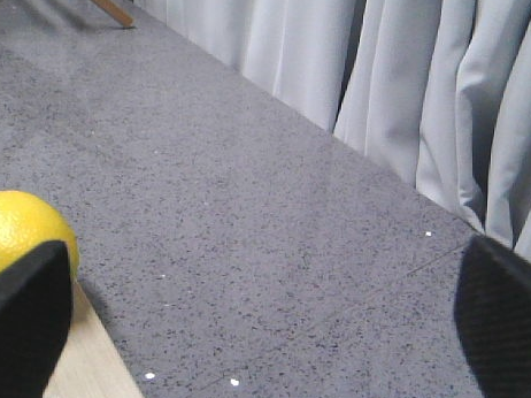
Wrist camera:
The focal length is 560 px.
how much to nudge the hand left or right for the lemon
[1] right 15 cm
[2] left 15 cm
2

tcp to the lemon along the approach axis, how far
[1] 27 cm
[2] 41 cm
[3] 18 cm
[4] 12 cm
3

